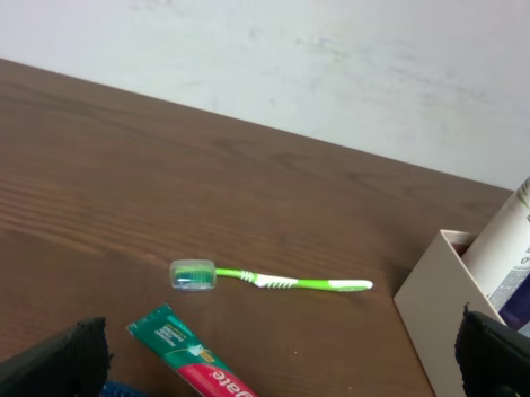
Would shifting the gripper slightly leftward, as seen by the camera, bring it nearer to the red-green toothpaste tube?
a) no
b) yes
b
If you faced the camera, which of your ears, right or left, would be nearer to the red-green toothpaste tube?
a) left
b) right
b
